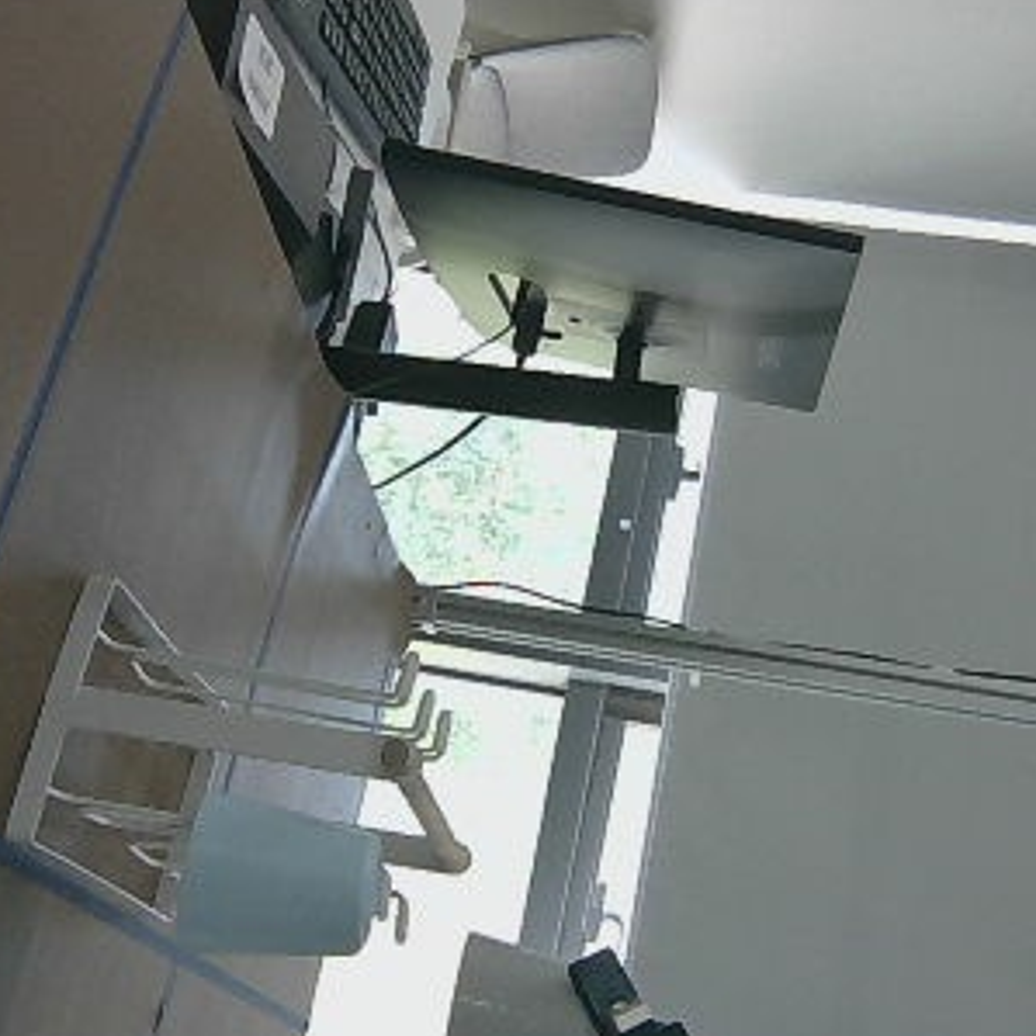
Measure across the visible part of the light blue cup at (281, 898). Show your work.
Physical span ≈ 6.4 cm
Edges: (272, 953), (297, 816)
Span in the image = √((297 − 272)² + (953 − 816)²) = 139 px
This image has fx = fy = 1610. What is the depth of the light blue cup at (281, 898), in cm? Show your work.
Depth = focal length × physical span / span in the image = 1610 × 6.4 / 139 = 74.1 cm
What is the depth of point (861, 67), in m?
2.58
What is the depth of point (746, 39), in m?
2.57
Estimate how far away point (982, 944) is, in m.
2.44
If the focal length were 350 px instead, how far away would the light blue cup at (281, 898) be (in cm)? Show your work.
Depth = focal length × physical span / span in the image = 350 × 6.4 / 139 = 16.1 cm
